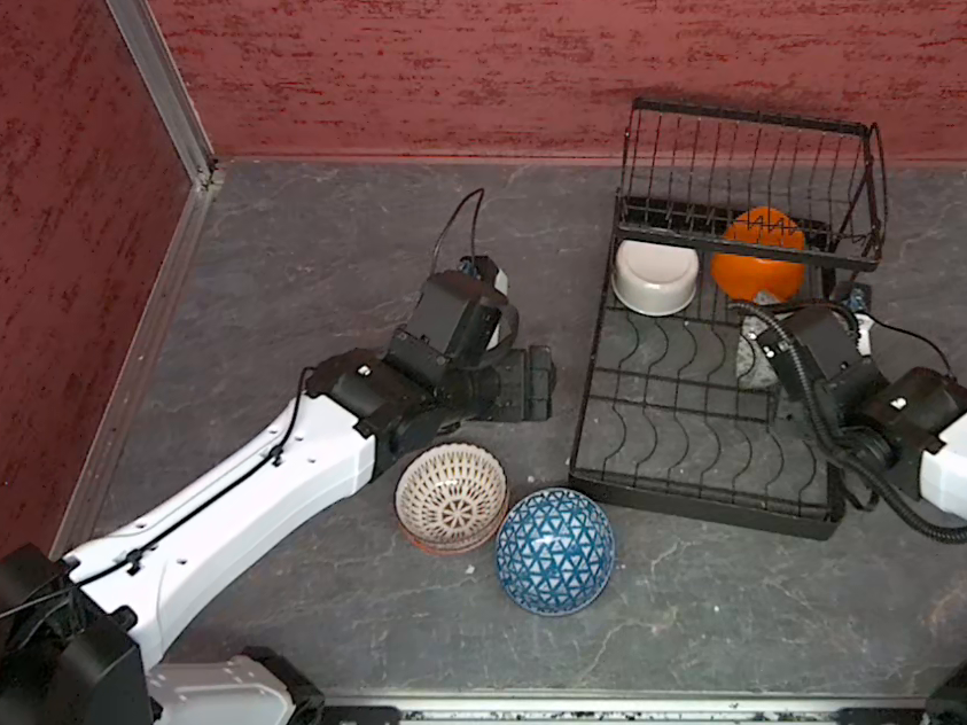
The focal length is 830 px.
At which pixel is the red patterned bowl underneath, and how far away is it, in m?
(431, 545), 0.818 m
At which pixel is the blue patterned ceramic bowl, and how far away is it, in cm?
(555, 550), 84.3 cm
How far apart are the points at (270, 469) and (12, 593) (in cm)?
13.8
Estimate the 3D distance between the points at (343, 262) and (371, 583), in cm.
43.0
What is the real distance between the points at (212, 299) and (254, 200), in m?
0.18
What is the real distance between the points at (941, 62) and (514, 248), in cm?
63.7
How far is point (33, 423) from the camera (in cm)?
87.7
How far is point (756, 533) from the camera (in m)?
0.88
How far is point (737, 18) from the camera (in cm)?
107.4
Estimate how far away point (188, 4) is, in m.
1.07
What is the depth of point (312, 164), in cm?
123.9
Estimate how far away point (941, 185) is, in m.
1.23
